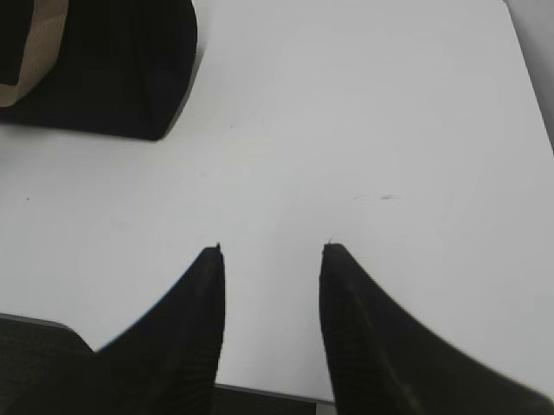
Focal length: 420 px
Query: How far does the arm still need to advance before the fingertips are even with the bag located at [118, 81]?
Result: 26.7 cm
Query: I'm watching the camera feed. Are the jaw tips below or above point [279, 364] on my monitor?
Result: above
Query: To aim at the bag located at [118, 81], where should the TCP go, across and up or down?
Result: left 12.6 cm; up 0.9 cm
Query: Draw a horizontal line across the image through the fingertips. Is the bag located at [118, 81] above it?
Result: yes
